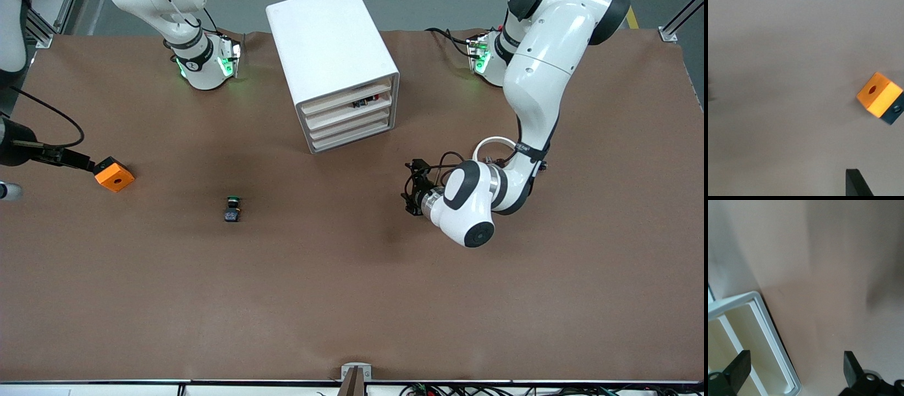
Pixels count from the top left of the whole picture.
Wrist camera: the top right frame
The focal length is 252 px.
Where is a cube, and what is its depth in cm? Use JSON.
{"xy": [883, 97], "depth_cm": 48.9}
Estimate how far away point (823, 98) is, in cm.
56.3
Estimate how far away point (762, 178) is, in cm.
61.9
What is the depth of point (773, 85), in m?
0.548
